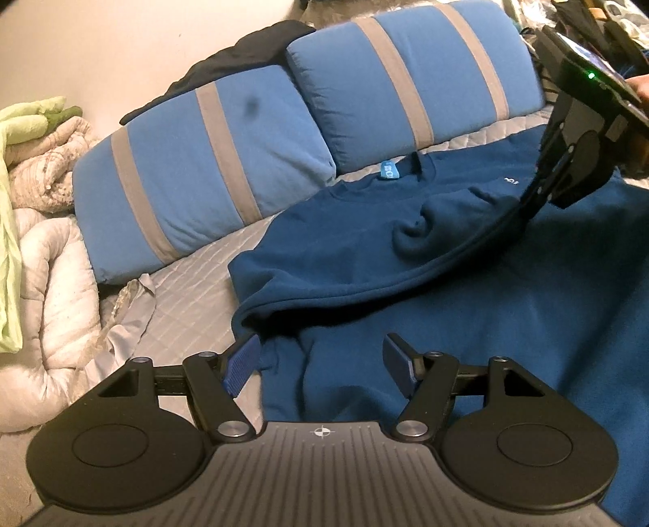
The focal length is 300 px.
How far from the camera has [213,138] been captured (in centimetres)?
51.3

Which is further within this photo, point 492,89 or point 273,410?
point 492,89

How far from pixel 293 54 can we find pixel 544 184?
53.2 centimetres

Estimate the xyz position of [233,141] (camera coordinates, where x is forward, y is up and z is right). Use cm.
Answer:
(52.0, 24.6, -16.6)

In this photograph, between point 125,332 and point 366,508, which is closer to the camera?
point 366,508

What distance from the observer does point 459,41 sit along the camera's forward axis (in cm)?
46.2

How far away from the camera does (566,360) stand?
144mm

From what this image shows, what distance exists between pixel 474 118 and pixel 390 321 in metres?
0.540

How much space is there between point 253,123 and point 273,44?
205 mm

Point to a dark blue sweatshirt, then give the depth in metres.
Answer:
(405, 260), 0.302 metres

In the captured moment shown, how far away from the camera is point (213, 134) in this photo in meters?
0.512

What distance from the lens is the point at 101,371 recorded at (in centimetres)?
34.9

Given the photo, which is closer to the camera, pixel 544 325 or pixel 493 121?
pixel 544 325

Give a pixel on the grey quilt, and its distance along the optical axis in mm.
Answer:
[195, 292], 477 mm

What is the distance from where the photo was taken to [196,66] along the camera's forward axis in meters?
0.540

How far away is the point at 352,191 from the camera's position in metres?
0.479

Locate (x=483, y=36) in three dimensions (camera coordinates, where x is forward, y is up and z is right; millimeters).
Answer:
(453, 535, 372)

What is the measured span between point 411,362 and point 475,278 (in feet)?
0.574

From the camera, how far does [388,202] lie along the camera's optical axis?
42.9 cm
